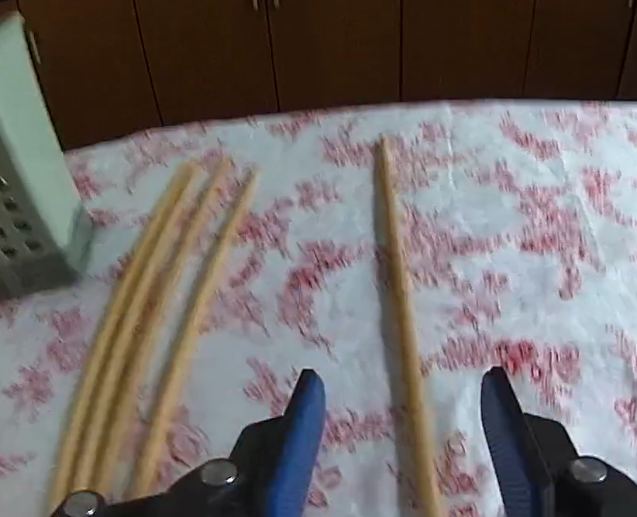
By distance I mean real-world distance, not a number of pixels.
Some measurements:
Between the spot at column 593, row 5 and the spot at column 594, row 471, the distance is 155.4 centimeters.
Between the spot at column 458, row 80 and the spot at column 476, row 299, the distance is 131.3 centimeters.
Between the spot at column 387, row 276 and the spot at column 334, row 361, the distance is 5.3 centimeters.
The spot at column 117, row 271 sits 24.8 centimeters from the camera.
